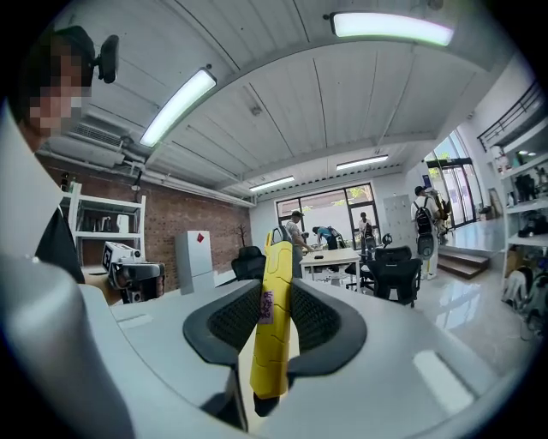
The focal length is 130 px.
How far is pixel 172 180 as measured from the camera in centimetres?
217.0

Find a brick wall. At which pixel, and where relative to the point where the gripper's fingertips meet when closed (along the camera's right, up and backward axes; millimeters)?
[163,225], offset (-2361, -104, -2140)

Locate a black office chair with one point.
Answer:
(401, 275)

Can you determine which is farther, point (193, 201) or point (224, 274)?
point (224, 274)

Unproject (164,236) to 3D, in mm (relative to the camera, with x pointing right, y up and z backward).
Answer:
(-2326, -393, -2245)

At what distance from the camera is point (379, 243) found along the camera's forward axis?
359.0 cm

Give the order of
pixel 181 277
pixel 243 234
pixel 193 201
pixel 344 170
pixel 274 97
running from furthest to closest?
1. pixel 243 234
2. pixel 344 170
3. pixel 193 201
4. pixel 181 277
5. pixel 274 97

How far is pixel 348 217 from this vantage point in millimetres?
4098

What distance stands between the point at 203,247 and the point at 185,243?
379 mm

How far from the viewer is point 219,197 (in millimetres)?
3621

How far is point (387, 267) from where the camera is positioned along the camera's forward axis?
90.1 cm

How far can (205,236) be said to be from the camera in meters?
2.548

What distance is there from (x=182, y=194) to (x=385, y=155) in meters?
4.721

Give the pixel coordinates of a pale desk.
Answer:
[330,255]

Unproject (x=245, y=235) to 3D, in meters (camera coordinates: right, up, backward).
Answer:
(-1.147, -0.690, -4.947)

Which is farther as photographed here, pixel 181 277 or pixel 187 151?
pixel 181 277

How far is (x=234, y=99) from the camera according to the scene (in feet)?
3.952

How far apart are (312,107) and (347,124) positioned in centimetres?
77.3

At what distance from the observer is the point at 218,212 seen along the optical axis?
3.867 m

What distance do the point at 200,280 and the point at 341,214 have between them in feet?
14.720

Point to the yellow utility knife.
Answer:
(271, 333)
